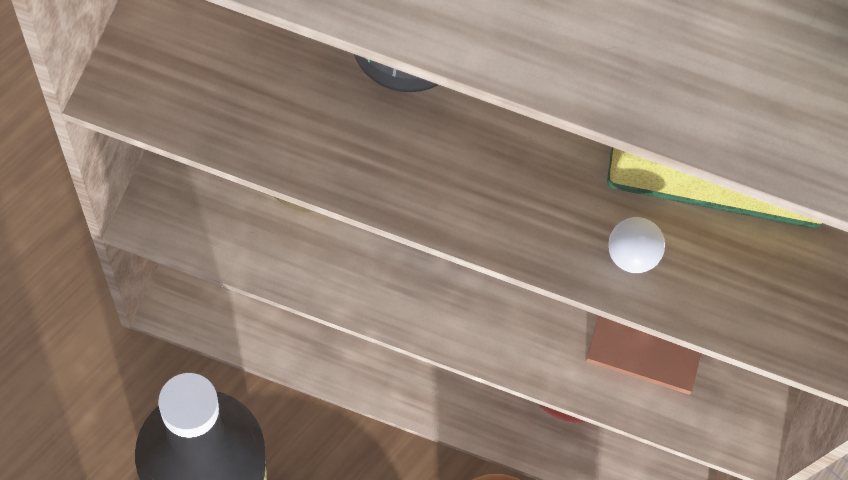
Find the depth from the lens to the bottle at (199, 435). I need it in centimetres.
around 75.2 cm
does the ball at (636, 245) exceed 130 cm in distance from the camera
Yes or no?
no
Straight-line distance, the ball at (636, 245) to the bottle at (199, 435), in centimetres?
around 24.7 cm
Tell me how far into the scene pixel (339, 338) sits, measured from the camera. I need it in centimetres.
around 106.7 cm
